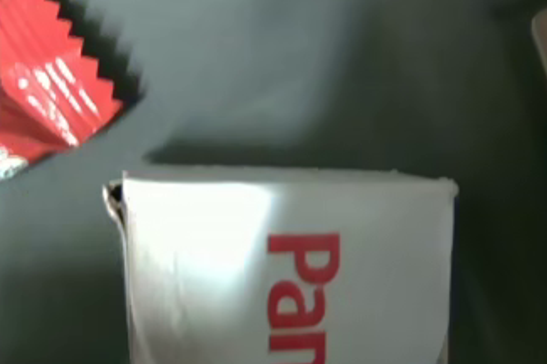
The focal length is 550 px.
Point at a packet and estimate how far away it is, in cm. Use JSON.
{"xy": [286, 262], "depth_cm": 7.7}
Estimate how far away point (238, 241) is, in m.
0.076
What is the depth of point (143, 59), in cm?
9.5
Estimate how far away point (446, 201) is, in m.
0.083
